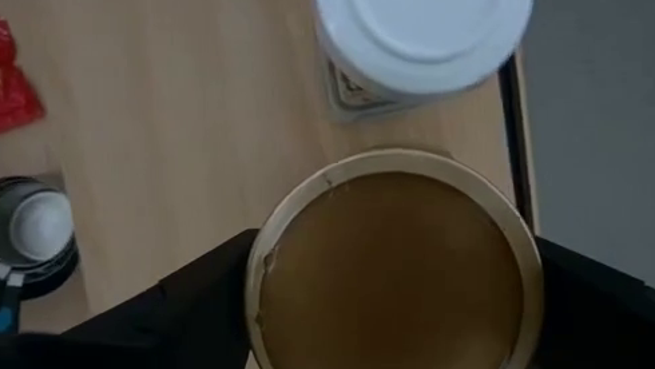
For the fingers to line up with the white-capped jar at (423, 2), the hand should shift 0.5 cm to the right.
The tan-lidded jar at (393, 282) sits 2.6 cm from the gripper's fingertips.
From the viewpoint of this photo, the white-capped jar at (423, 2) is 8.6 cm away.
